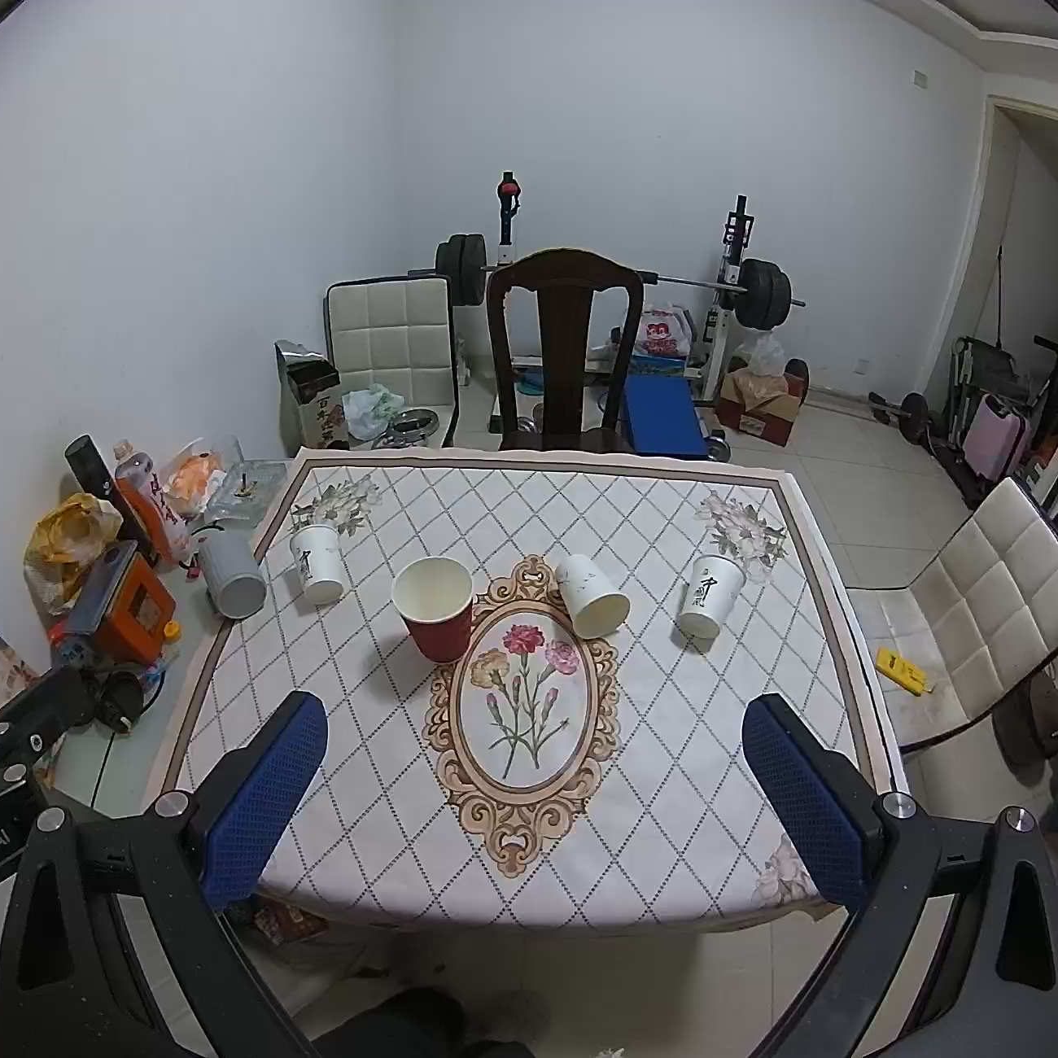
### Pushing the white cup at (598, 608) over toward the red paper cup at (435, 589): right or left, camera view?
left

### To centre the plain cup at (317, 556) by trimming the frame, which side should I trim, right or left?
right

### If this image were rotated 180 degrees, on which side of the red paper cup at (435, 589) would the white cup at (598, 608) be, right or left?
left

